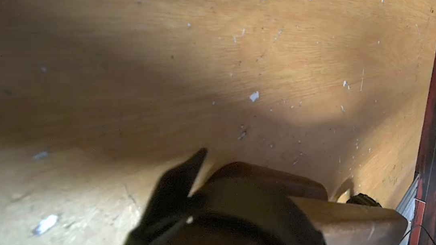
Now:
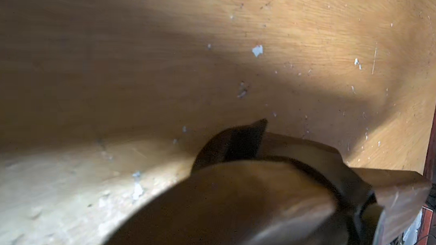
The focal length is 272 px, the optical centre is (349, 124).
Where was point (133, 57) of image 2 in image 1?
[154, 127]
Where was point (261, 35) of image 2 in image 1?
[257, 83]
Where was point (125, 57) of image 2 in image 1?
[147, 128]
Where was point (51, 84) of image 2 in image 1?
[94, 161]
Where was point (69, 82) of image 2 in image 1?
[107, 157]
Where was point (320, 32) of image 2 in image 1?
[309, 66]
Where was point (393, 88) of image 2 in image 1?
[381, 98]
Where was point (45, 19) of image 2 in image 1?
[89, 115]
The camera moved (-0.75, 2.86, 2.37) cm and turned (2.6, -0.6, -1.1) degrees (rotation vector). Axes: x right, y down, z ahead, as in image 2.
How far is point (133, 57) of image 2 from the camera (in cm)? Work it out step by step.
Same point in image 1: (154, 127)
Lens distortion: small
Without the rotation = (154, 127) rotated by (-2.6, 0.6, 1.1) degrees = (158, 136)
Disparity in y = 136 - 57 = 79 px
Pixels from centre = 136 - 124 = 12 px
Depth = (focal length * move down - pixels from centre * move ahead) / disparity = (272 * 2.86 - 12 * 2.37) / 79 = (777.92 - 28.44) / 79 = 749.48 / 79 = 9.5 cm
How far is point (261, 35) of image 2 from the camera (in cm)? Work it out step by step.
Same point in image 1: (257, 83)
Lens distortion: small, but non-square pixels can throw off triangulation
Estimated depth ~ 15.3 cm
